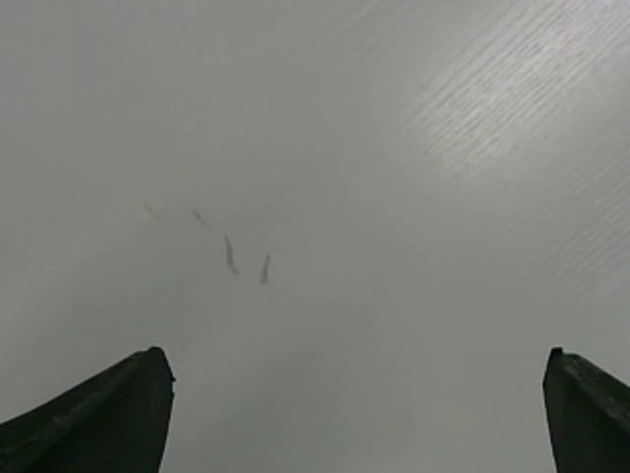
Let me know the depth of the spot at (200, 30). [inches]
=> 13.5 inches
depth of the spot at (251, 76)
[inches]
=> 13.5 inches
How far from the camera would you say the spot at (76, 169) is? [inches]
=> 13.8 inches
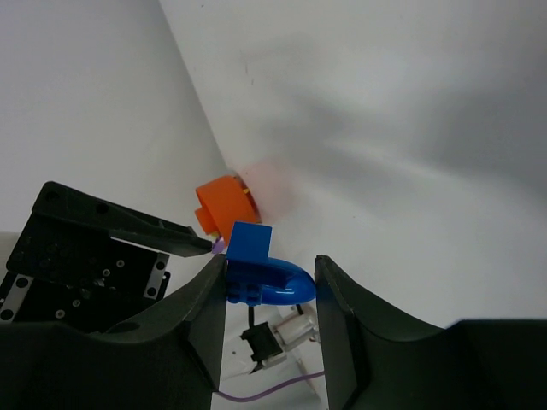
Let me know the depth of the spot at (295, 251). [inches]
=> 24.5 inches
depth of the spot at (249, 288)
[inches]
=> 5.2 inches
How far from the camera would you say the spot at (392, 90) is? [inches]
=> 8.8 inches
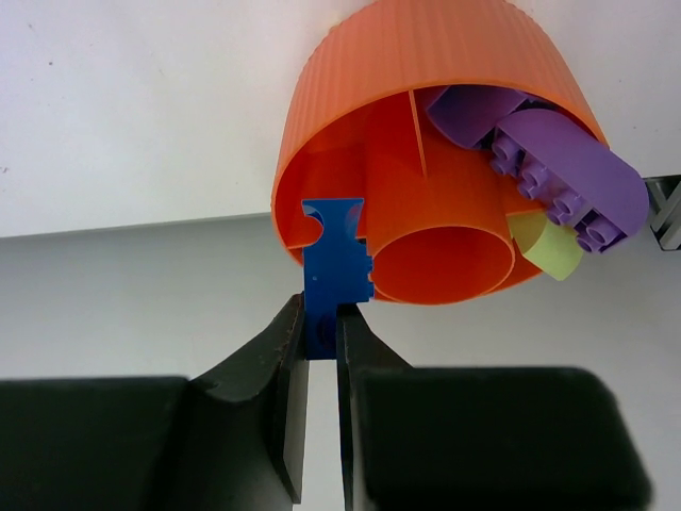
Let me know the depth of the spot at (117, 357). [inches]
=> 15.0 inches
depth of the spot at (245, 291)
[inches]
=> 15.7 inches
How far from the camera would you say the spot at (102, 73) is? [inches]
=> 9.3 inches
